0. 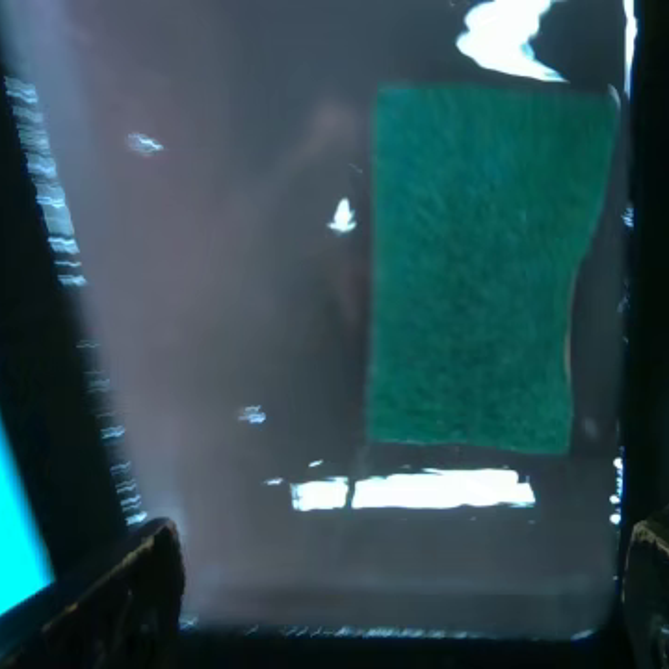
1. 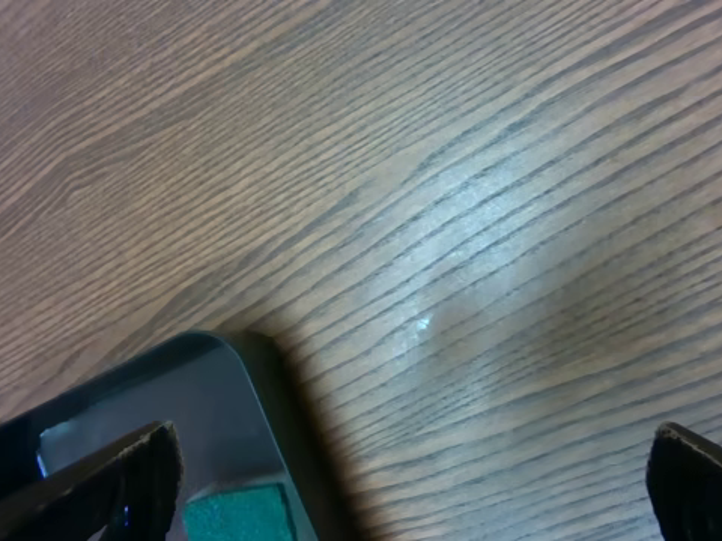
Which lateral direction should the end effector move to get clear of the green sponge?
right

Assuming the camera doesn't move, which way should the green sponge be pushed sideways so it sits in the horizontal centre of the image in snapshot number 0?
left

